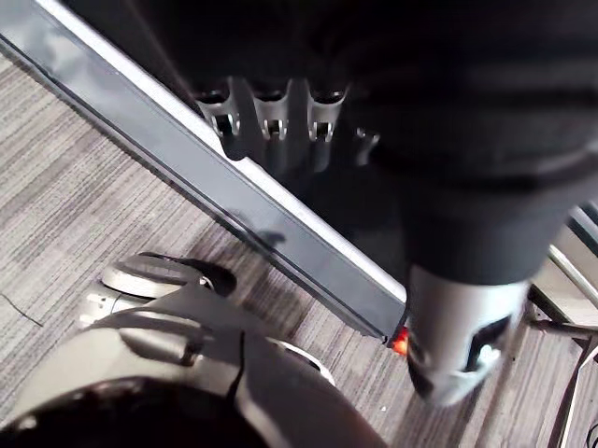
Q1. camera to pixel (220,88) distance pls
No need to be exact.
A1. 12 cm

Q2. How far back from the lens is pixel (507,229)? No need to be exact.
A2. 6 cm

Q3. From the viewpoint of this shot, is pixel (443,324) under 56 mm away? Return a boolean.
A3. false

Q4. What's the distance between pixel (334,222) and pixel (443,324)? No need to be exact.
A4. 45 cm

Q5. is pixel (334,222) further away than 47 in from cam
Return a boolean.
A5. false

